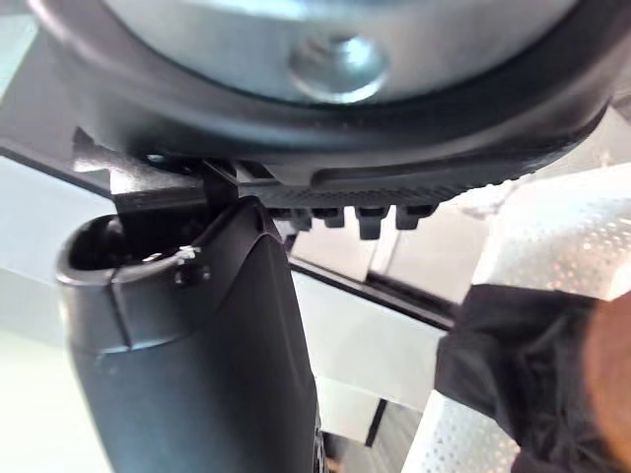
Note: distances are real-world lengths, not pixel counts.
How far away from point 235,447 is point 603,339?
297 mm

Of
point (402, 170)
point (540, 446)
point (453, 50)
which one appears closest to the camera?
point (453, 50)

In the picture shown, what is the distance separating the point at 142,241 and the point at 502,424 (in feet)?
1.07

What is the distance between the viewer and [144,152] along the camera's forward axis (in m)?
0.06

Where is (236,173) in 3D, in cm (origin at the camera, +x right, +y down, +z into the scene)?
(-2.0, -1.6, 7.1)

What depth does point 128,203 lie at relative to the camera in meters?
0.06

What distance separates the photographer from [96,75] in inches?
1.88

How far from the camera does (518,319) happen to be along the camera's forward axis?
28.2 cm

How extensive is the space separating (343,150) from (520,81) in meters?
0.03

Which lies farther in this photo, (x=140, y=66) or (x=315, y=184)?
(x=315, y=184)

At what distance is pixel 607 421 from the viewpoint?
0.21m

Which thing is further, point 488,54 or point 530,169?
point 530,169

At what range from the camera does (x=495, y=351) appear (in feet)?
0.90

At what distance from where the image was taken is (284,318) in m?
0.08

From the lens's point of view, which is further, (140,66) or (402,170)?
(402,170)

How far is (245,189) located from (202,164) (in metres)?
0.02

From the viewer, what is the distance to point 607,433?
0.696 ft

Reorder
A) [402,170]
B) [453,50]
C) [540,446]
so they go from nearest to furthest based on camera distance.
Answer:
[453,50] < [402,170] < [540,446]

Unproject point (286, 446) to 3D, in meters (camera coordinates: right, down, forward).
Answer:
(-0.009, 0.052, 0.075)

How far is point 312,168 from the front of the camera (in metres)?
0.06

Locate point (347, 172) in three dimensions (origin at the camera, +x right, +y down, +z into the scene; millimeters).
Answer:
(6, -16, 70)

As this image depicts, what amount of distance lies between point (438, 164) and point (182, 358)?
6.4cm
